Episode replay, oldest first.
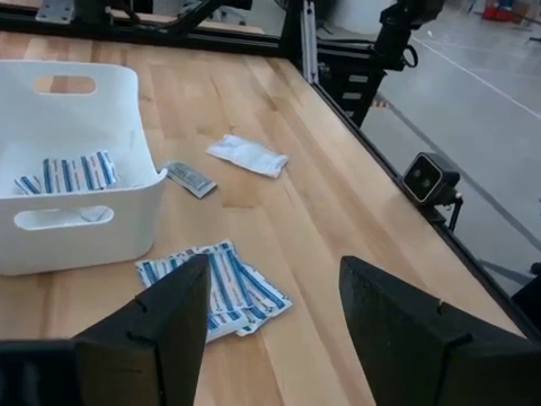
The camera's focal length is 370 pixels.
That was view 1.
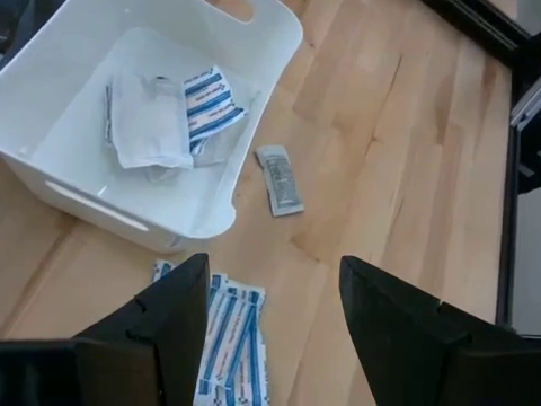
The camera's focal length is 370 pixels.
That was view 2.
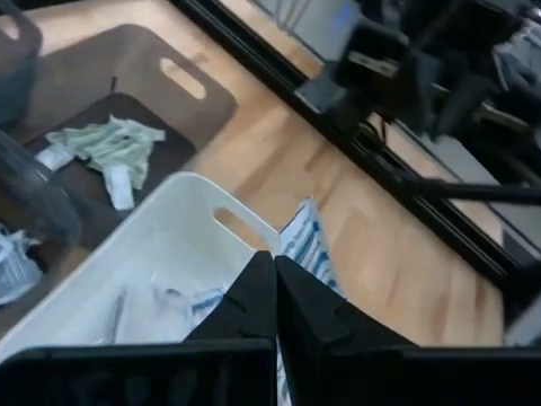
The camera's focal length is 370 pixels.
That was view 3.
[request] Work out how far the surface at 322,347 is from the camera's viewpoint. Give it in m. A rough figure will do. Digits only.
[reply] 0.06
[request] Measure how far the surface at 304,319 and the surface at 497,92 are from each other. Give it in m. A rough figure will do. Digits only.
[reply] 0.35
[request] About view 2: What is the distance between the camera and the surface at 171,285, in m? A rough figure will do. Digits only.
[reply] 0.08
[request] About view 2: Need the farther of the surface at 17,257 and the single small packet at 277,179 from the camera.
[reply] single small packet at 277,179
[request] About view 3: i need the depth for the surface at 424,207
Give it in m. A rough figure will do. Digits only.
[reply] 0.57
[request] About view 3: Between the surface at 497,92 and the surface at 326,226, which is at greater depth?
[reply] surface at 326,226
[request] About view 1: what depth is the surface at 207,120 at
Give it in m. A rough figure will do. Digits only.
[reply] 0.48
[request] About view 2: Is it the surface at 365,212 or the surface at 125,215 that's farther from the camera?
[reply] surface at 365,212
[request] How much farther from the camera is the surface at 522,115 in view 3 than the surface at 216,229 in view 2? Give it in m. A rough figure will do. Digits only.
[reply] 0.15
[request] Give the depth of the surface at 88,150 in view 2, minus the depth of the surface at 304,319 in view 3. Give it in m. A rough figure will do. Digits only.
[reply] 0.18
